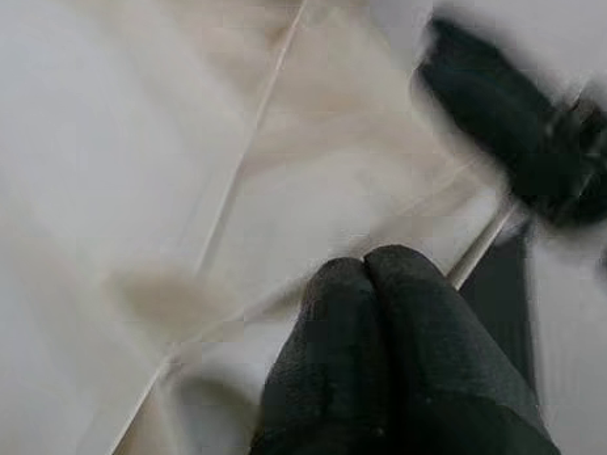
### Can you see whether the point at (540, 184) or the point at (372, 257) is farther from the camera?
the point at (540, 184)

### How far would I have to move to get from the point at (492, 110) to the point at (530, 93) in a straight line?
1.7 centimetres

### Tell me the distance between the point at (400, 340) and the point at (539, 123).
15.2 centimetres

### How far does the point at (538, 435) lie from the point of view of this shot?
6.0 centimetres

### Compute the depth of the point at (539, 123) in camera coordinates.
19.0 centimetres

